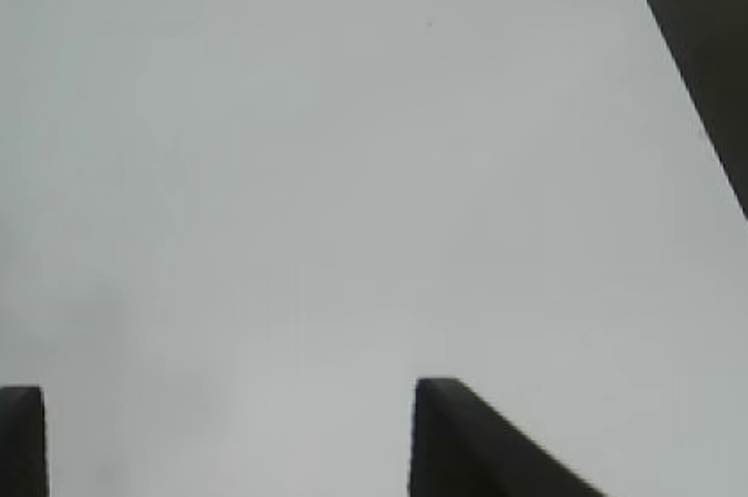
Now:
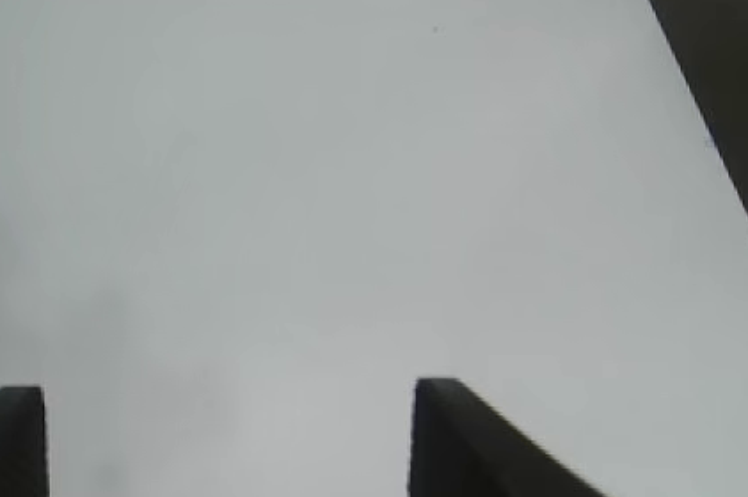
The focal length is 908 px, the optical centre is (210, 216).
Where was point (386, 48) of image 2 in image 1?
[383, 44]
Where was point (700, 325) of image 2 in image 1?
[697, 322]
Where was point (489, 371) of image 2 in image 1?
[486, 368]
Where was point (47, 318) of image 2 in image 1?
[43, 314]
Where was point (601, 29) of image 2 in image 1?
[598, 25]
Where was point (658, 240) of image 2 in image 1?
[655, 236]
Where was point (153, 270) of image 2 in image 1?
[150, 266]
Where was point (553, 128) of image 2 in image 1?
[550, 124]
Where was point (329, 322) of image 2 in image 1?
[326, 318]
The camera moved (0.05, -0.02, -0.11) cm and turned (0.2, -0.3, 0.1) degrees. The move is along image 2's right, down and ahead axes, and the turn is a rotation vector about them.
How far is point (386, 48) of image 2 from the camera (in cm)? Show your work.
In image 1: (383, 44)
Lens distortion: small
With the camera's turn undone = (383, 44) rotated by (-0.2, 0.3, -0.1) degrees = (388, 47)
Parallax in x = 388 - 386 = 2 px, too small to triangulate
Depth: about 48.5 cm
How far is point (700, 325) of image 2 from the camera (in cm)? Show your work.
In image 1: (697, 322)
Lens distortion: small
With the camera's turn undone = (697, 322) rotated by (-0.2, 0.3, -0.1) degrees = (704, 325)
Parallax in x = 704 - 700 = 4 px, too small to triangulate
Depth: about 36.0 cm
